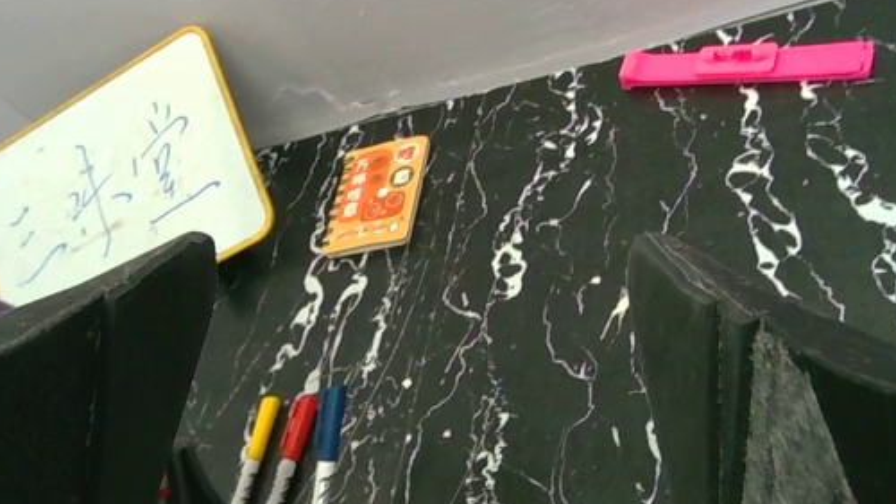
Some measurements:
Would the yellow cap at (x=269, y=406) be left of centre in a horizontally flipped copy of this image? no
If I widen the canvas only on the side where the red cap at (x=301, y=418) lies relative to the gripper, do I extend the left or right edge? left
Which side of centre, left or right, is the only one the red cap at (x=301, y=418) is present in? left
